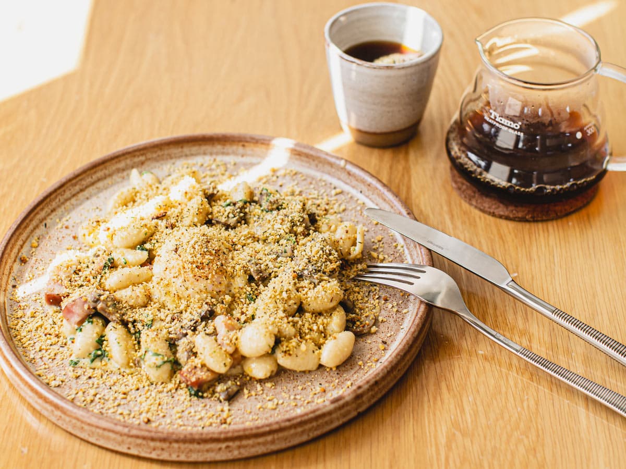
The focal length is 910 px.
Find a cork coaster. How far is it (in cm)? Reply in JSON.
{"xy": [516, 207], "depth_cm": 63.1}
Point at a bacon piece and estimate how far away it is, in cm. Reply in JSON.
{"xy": [196, 374], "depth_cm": 50.7}
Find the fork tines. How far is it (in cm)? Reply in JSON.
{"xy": [391, 274], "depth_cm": 56.2}
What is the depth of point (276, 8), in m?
0.844
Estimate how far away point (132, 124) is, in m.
0.709
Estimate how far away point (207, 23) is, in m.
0.823
